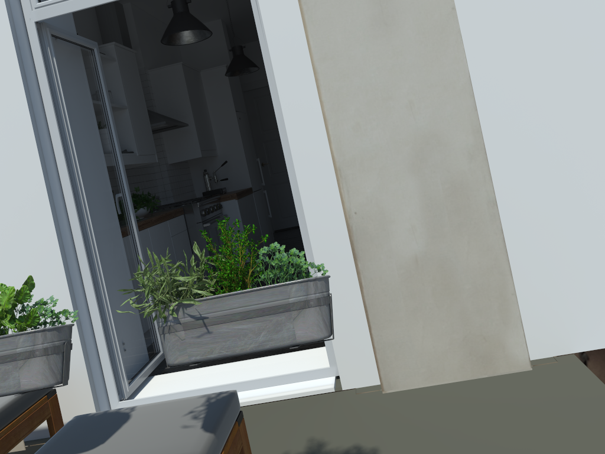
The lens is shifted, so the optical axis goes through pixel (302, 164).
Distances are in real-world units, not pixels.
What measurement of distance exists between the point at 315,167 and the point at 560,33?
3.94 ft

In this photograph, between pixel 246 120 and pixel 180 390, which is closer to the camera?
pixel 180 390

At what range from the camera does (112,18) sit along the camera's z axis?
5006 millimetres

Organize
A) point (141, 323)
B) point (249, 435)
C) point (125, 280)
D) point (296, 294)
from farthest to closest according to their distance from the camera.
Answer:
1. point (125, 280)
2. point (141, 323)
3. point (249, 435)
4. point (296, 294)

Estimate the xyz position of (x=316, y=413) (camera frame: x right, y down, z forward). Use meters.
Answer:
(0.06, 1.07, 2.23)

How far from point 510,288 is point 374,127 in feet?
2.92

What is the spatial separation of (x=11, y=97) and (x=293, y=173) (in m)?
1.42

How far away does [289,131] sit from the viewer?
7.81ft

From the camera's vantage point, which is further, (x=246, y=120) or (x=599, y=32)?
(x=246, y=120)

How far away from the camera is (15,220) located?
2.55 metres

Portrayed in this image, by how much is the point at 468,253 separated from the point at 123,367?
1.86m

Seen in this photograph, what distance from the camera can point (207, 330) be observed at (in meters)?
1.33

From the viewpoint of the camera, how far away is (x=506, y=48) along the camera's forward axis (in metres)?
2.26

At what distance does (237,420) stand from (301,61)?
1.47 m

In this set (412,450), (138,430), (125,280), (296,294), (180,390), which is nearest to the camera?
(296,294)

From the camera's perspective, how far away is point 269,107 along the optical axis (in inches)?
334

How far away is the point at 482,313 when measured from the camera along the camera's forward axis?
2.22m

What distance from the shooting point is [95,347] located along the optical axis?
2646 mm

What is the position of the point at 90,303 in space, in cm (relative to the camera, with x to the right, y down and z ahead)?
(-108, 70, 265)

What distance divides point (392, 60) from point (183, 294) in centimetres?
132

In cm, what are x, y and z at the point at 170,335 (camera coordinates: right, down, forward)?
(-34, 44, 135)

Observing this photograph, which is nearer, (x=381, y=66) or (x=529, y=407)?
(x=529, y=407)

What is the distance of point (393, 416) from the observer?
207cm
